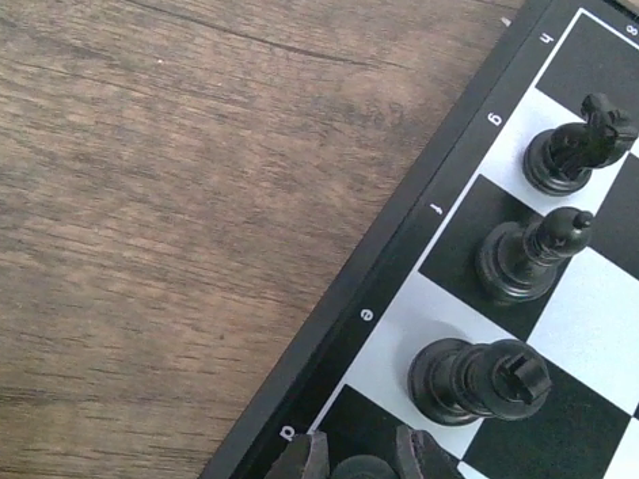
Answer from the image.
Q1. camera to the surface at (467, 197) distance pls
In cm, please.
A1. 13.4 cm

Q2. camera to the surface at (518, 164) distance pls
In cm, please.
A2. 13.7 cm

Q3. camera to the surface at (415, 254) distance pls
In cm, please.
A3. 12.9 cm

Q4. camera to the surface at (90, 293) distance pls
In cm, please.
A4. 13.8 cm

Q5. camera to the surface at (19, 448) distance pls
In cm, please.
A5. 12.7 cm

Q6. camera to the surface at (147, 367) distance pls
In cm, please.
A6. 13.4 cm

